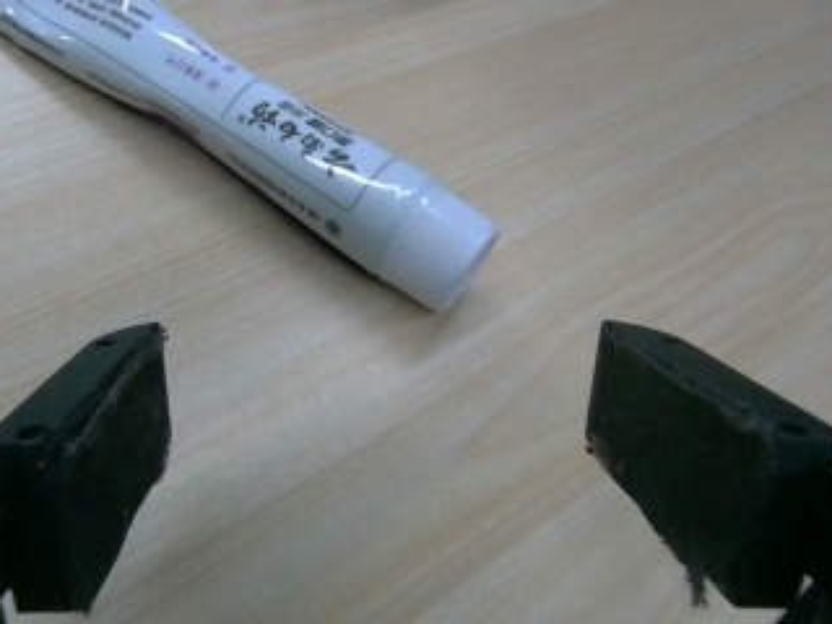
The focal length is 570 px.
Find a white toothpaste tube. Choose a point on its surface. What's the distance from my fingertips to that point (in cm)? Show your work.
Where the fingertips would meet: at (383, 349), depth: about 11.4 cm
White toothpaste tube: at (378, 209), depth: about 13.7 cm
Ahead = object depth - fingertip depth = 13.7 - 11.4 = 2.3 cm
Right of the fingertips: about 0.1 cm
Down from the fingertips: about -3.2 cm
Straight-line distance = sqrt(ahead^2 + right^2 + down^2) = sqrt(2.3^2 + 0.1^2 + (-3.2)^2) = 3.9 cm
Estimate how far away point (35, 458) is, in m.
0.060
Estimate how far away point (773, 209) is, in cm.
19.6
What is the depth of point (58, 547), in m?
0.063
